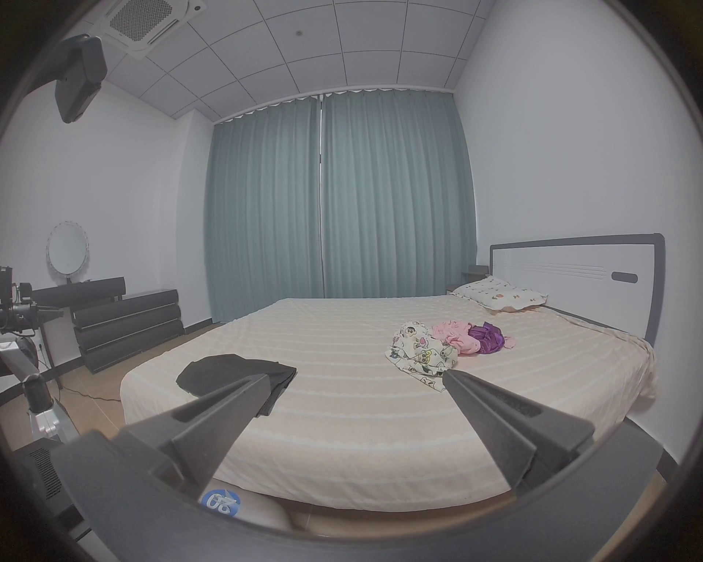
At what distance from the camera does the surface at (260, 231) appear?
2.1 meters.
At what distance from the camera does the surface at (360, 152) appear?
1.8 meters.
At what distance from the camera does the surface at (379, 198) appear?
1.9 meters.
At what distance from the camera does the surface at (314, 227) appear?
2.0 meters.
